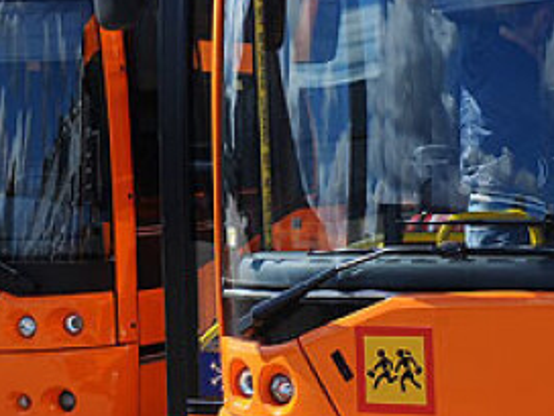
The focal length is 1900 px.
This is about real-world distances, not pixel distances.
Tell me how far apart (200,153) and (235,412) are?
196 centimetres

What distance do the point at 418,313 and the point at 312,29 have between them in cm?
96

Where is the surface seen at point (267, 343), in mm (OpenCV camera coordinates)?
(-30, 429, 6040)

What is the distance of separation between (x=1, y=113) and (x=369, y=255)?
11.2ft

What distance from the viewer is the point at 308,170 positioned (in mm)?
5970

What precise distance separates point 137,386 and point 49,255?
2.45 ft

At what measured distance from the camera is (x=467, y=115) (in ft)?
18.7

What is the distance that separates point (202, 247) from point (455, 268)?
224cm

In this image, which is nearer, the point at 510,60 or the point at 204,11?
the point at 510,60

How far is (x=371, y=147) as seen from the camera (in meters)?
5.84

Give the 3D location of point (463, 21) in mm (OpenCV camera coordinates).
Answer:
(559, -560, 5732)

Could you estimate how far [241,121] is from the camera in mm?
6194

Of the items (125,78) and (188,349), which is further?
(125,78)

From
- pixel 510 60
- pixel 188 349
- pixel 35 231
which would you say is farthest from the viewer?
pixel 35 231

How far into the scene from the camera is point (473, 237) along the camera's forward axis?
18.6ft

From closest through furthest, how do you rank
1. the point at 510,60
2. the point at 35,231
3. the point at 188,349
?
the point at 510,60, the point at 188,349, the point at 35,231

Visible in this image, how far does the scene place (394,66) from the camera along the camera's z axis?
229 inches

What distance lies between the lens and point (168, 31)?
7285 millimetres

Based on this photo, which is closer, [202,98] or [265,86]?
[265,86]

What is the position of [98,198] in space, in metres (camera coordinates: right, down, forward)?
(-0.83, -0.04, 8.82)

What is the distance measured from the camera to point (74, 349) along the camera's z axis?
8.78m

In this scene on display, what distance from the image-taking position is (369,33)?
19.2 ft

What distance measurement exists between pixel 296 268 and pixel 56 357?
2998 mm
